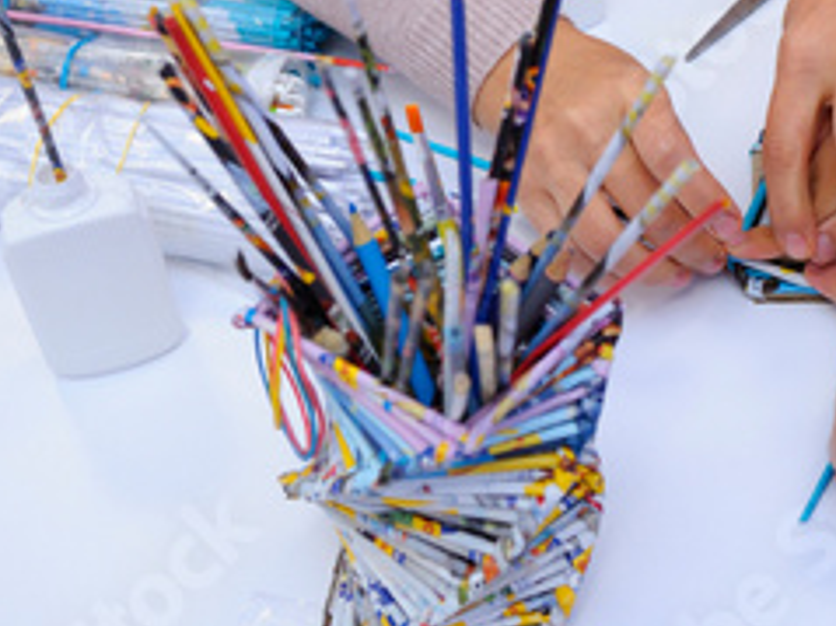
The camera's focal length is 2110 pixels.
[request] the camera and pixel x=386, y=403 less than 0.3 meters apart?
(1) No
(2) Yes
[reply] (1)
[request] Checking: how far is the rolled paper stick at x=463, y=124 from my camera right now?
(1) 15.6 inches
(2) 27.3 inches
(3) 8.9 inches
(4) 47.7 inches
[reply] (2)
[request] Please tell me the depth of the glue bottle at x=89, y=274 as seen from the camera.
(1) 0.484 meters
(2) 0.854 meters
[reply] (2)
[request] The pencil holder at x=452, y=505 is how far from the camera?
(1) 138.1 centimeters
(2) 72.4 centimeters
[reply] (2)
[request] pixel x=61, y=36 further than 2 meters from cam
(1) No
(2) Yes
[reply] (1)
